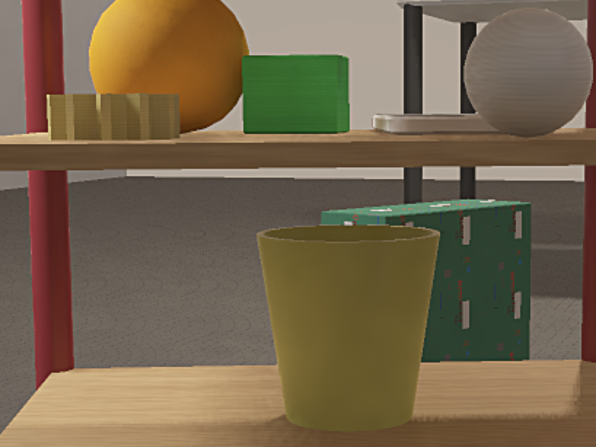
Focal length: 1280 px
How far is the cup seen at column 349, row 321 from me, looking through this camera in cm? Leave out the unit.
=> 54.9
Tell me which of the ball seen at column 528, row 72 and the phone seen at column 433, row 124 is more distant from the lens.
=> phone
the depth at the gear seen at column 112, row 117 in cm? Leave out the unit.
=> 47.4
